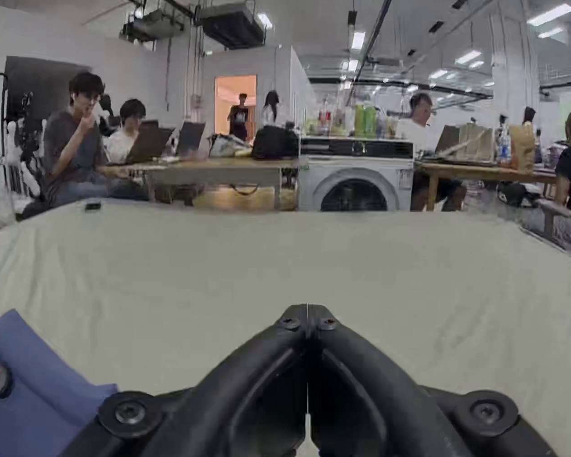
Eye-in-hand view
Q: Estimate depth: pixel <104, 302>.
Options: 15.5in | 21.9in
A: 15.5in
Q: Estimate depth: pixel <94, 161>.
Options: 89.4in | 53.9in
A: 53.9in
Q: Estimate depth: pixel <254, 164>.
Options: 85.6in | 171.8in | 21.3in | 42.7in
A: 42.7in
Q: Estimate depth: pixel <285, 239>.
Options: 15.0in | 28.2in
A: 28.2in
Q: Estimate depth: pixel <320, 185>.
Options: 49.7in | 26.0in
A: 49.7in
